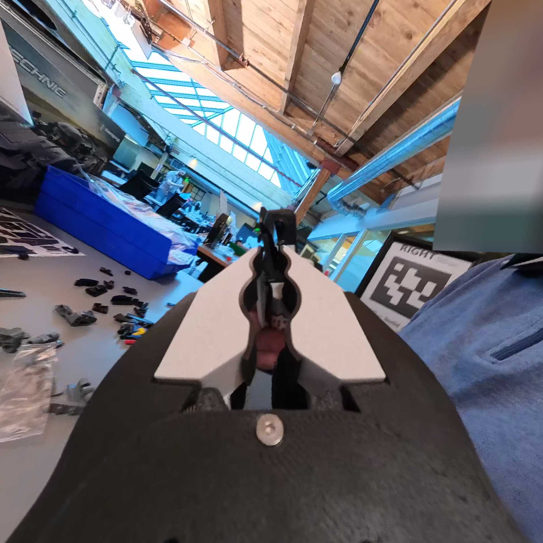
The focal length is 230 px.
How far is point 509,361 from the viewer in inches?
7.39

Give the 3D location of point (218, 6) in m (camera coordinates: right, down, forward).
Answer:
(-0.705, -3.504, 3.014)

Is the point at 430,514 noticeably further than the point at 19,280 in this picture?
No

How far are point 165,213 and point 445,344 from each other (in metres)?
3.617

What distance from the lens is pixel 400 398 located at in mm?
59

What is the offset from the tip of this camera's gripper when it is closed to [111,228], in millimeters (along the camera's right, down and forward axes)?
(-330, -73, 317)

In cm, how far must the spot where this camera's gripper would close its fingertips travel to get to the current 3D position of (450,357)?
22.5

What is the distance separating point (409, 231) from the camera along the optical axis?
148.59 inches

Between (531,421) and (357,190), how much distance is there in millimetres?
4784

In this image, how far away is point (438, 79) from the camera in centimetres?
239.7

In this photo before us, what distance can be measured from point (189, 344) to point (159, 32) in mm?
5697

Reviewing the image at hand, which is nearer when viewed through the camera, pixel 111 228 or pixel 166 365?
pixel 166 365

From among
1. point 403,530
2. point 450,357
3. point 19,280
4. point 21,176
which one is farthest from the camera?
point 21,176

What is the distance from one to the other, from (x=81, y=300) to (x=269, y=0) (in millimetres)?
3979

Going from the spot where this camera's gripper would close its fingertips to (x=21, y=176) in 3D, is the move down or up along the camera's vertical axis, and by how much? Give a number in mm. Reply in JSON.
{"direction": "up", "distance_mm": 171}

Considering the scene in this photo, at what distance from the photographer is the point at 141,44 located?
3.482m

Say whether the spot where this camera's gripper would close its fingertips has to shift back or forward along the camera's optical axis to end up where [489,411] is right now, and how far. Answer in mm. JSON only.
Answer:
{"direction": "forward", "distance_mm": 20}

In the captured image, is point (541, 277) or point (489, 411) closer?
point (489, 411)

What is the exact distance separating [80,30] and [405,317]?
7918 millimetres

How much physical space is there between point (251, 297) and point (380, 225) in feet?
14.455

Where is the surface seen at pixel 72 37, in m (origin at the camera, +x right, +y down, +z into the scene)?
(-4.240, -4.974, 4.848)

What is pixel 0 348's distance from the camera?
0.612 ft

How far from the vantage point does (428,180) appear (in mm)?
3352

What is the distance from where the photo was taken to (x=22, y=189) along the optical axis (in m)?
0.461

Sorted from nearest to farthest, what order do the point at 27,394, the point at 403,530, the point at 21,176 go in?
the point at 403,530, the point at 27,394, the point at 21,176

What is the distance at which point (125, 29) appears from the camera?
3.300m

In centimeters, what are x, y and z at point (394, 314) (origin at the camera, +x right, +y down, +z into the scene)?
(34.4, 11.9, 63.9)
